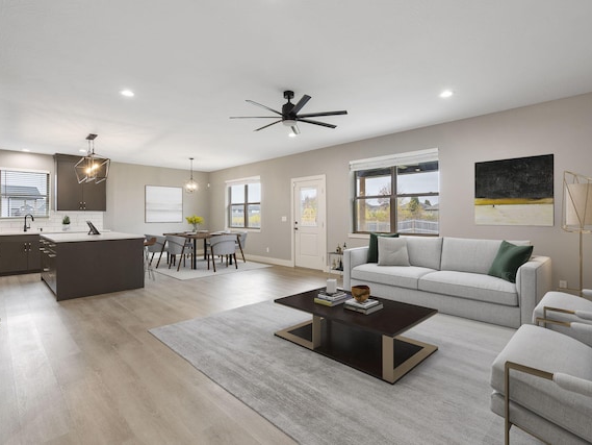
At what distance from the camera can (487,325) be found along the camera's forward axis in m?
3.23

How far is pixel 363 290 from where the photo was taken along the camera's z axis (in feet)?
8.79

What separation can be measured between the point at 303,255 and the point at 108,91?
15.5 feet

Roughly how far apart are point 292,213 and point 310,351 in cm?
482

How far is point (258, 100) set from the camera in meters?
4.00

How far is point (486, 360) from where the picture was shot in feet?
8.09

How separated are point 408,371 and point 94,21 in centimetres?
354

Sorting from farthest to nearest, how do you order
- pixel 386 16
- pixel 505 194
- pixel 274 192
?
pixel 274 192 → pixel 505 194 → pixel 386 16

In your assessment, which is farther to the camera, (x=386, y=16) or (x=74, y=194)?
(x=74, y=194)

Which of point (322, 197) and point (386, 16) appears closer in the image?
point (386, 16)

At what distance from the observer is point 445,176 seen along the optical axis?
4.80 meters

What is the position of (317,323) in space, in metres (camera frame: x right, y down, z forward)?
(0.20, 0.90, 2.79)

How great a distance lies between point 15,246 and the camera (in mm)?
6374

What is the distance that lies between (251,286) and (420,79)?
3895 mm

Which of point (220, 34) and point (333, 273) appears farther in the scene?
point (333, 273)

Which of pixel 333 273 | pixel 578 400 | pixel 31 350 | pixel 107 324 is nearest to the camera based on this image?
pixel 578 400

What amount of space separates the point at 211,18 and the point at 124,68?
1.32 meters

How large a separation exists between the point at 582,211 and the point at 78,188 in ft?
29.9

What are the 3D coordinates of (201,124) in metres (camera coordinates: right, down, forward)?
(-1.50, -1.56, 5.06)

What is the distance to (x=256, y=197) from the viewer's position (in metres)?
8.65

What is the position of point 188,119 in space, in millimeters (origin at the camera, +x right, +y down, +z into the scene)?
(-1604, -1552, 4780)

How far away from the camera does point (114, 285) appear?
4.93m

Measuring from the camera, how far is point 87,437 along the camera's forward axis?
1736mm
